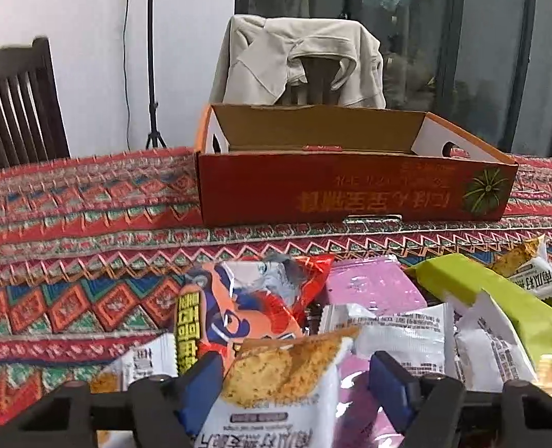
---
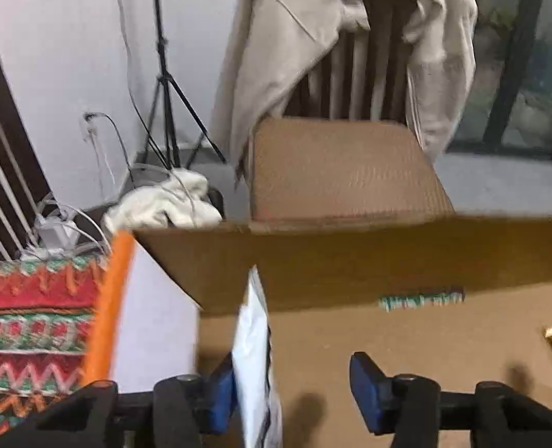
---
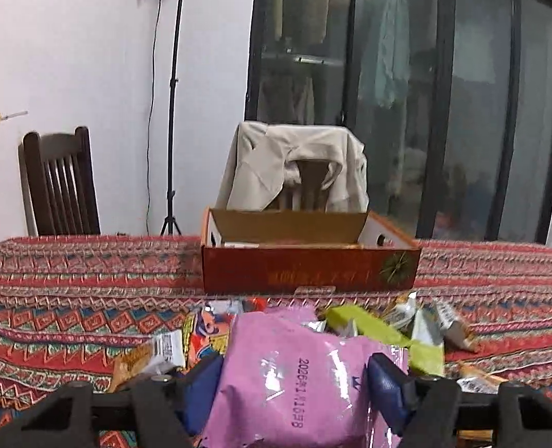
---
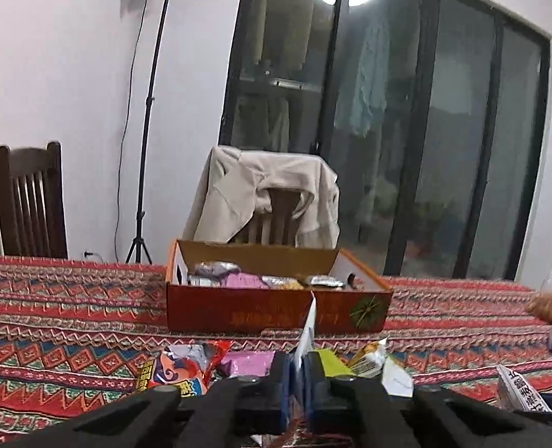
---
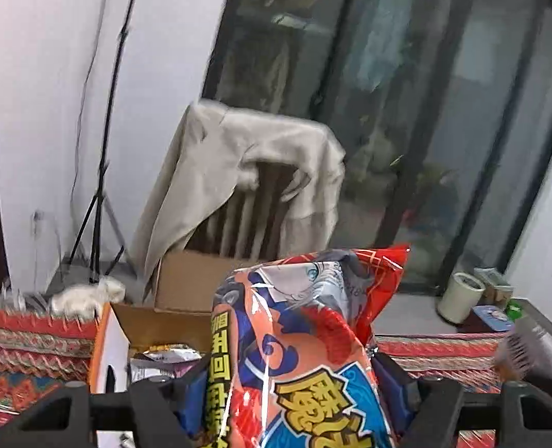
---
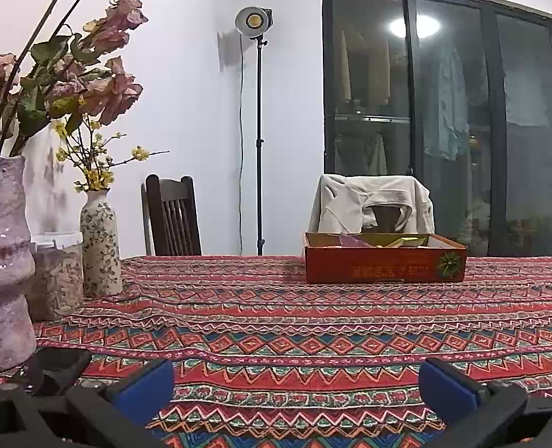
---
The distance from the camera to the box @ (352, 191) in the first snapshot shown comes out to 33.9 cm.
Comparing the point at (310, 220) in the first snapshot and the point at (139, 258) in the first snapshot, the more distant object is the point at (310, 220) in the first snapshot.
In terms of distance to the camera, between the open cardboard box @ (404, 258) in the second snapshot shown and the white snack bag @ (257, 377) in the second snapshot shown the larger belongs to the open cardboard box.
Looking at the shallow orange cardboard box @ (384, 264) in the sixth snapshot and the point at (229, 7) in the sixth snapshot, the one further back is the point at (229, 7) in the sixth snapshot.
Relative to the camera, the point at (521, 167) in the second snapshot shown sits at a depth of 175.7 cm.
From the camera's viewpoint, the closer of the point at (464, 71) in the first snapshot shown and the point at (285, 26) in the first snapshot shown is the point at (285, 26) in the first snapshot shown.
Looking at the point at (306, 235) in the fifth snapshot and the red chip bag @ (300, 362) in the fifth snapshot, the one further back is the point at (306, 235) in the fifth snapshot.
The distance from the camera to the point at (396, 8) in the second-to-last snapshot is 169.6 cm.
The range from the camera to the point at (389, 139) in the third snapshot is 223.1 cm.
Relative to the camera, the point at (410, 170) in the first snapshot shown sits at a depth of 33.4 cm.
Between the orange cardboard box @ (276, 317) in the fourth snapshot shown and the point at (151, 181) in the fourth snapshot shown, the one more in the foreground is the orange cardboard box @ (276, 317) in the fourth snapshot shown.
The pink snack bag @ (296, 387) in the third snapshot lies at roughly 12.1 cm from the camera.
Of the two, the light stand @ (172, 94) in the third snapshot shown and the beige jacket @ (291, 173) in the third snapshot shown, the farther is the light stand.
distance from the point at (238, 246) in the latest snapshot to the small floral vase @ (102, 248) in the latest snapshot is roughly 157.5 cm
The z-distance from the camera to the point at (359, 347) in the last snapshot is 42.9 cm.
